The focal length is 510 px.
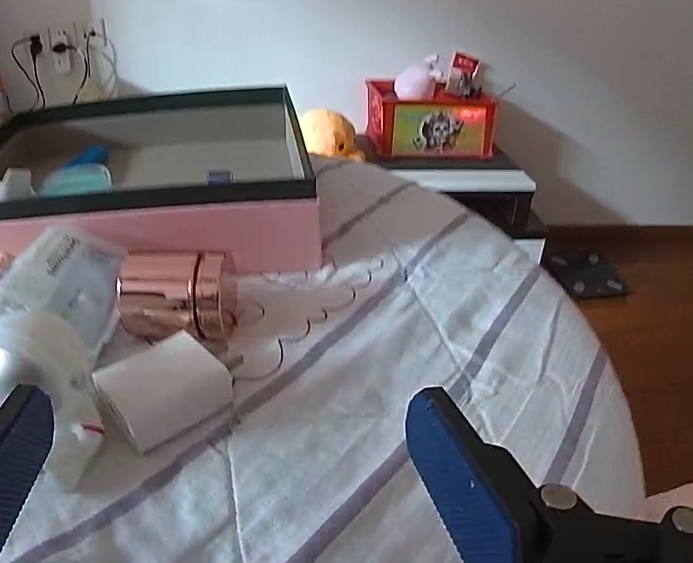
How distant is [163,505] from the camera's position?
17.1cm

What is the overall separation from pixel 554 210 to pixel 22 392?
71.55 inches

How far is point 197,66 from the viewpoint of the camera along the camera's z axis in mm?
1282

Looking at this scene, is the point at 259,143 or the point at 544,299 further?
the point at 259,143

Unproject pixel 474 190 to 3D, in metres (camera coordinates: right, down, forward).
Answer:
(0.311, -0.209, 1.189)

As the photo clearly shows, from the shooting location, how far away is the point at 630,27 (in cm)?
137.6

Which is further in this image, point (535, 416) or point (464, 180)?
point (464, 180)

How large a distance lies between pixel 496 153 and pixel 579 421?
4.124 feet

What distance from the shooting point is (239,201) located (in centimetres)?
27.6

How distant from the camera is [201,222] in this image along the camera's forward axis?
0.276 metres

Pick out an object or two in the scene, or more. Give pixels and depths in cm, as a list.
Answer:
- white box (166, 393): 19.5 cm

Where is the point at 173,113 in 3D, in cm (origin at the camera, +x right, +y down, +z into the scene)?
(-16.1, -16.2, 45.3)

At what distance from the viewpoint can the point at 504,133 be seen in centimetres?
152.4

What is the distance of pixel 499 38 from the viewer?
1.359m

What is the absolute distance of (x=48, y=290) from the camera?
209 millimetres

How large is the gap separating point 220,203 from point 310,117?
3.159 ft

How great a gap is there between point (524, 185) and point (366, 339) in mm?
1087

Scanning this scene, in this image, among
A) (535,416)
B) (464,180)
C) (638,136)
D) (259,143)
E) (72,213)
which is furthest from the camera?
(638,136)
